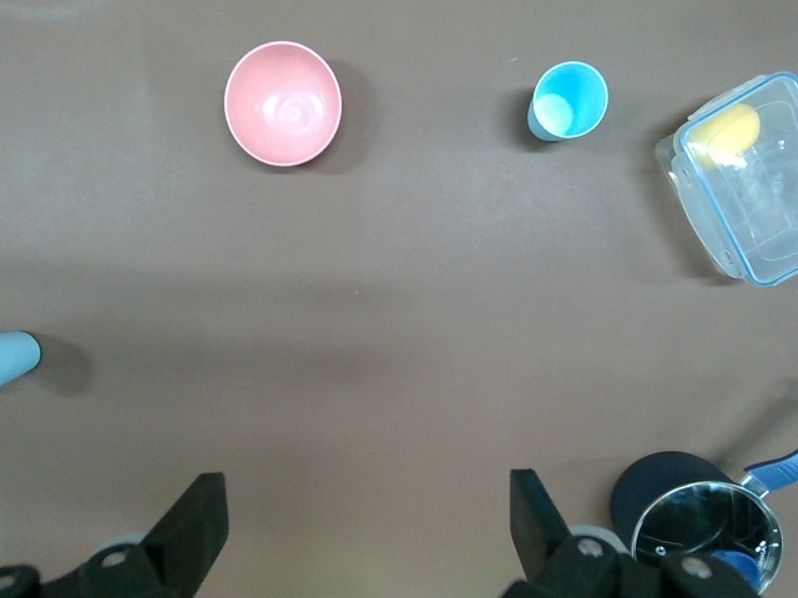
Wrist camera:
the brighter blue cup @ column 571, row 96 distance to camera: 0.556 m.
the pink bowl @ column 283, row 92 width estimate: 0.133 m.
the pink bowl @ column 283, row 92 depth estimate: 0.571 m.
